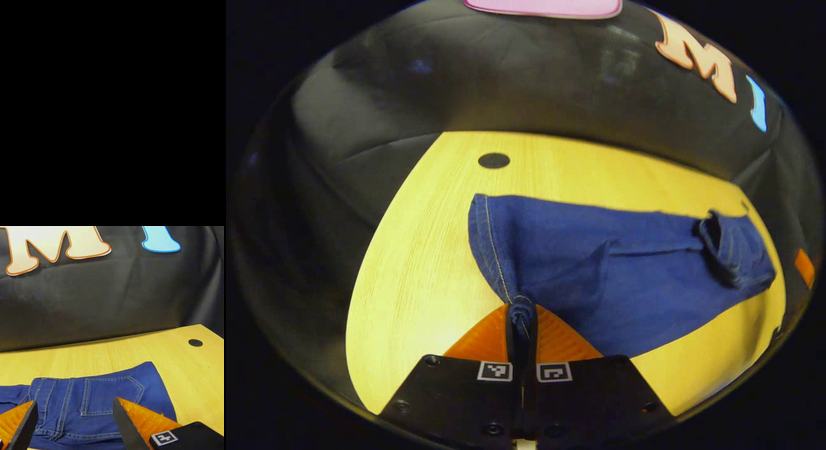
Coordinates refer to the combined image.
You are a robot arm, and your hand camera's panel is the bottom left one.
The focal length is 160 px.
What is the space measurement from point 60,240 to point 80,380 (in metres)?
0.502

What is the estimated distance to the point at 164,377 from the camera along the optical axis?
0.370 meters

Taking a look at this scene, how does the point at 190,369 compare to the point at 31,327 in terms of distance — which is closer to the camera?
the point at 190,369

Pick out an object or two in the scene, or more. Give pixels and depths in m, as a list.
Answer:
- jeans (146,388): 0.289 m

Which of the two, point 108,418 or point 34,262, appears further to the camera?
point 34,262

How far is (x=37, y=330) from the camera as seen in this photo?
1.725ft

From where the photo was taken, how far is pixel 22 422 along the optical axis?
0.085m

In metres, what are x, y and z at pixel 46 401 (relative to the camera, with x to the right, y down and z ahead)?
(-0.122, 0.146, 0.258)

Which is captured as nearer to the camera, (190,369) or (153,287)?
(190,369)

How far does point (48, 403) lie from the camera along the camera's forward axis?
10.07 inches

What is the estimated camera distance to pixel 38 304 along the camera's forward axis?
0.477 metres

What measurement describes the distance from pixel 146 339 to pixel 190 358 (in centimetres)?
19.8

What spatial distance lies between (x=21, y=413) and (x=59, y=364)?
39.5 centimetres

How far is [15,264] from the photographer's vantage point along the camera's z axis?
1.270 ft

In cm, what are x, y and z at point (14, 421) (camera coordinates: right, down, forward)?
(-7.0, 7.5, 8.3)

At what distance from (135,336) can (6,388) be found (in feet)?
1.659

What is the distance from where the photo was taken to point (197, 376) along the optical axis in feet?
1.147

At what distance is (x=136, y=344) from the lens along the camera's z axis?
1.796 feet
